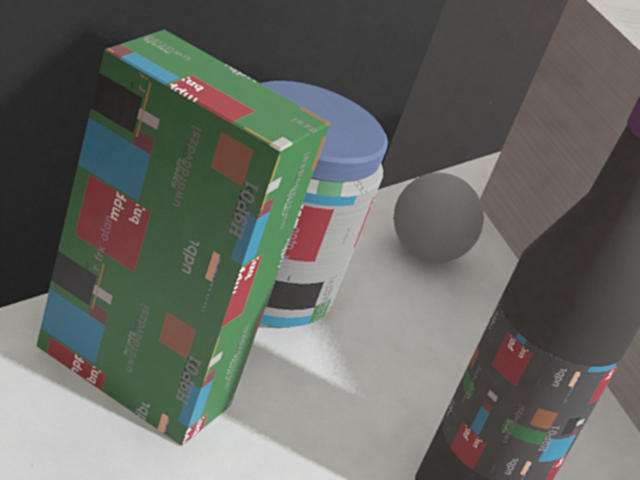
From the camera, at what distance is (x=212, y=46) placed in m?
1.161

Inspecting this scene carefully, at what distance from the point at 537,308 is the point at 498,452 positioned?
76 millimetres

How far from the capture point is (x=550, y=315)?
0.507 m

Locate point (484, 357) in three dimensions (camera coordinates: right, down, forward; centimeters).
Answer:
(7.4, 5.3, 54.1)

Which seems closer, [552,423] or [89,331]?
[552,423]

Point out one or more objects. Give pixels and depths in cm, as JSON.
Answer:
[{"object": "box", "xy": [175, 230], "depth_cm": 52.1}]

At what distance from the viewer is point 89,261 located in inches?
21.80

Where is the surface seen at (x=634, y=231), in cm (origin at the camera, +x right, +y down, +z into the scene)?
(13.0, -0.4, 49.4)

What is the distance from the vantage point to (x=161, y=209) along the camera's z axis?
0.521 meters

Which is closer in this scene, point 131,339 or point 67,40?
point 131,339

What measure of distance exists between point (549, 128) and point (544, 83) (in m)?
0.032

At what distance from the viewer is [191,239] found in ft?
1.702

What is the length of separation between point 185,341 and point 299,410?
0.321 feet

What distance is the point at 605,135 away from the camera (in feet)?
2.414

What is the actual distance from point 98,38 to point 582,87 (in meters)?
0.463

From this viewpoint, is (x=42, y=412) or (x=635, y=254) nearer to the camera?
(x=635, y=254)

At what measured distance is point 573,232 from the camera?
503 millimetres

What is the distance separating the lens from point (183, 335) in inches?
21.28
